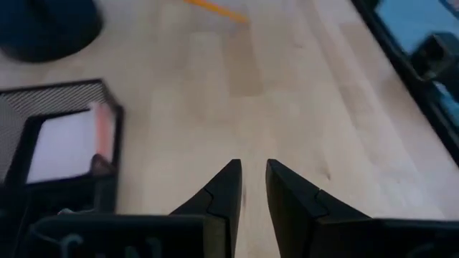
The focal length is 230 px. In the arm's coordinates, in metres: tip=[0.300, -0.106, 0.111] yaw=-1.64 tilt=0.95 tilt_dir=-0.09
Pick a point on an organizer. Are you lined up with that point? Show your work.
Organizer: pixel (32, 201)
Spot straight below the gripper: (239, 227)
Error right in the picture ≈ -0.184 m
Error up in the picture ≈ 0.017 m
Picture right, in the arm's axes = (cos(yaw), sin(yaw)) = (cos(-1.64), sin(-1.64)) = (-0.069, -0.998)
Picture up, in the arm's axes = (-sin(yaw), cos(yaw)) = (0.998, -0.069)
Move = error right · picture right + error up · picture up = -0.184 · (-0.069, -0.998) + 0.017 · (0.998, -0.069) = (0.030, 0.182) m
Target = tip + move = (0.300, -0.106) + (0.030, 0.182) = (0.330, 0.076) m
Length of the move = √(0.030² + 0.182²) = 0.184 m
Lined up (within 0.02 m)? 0.184 ≥ 0.02, so no
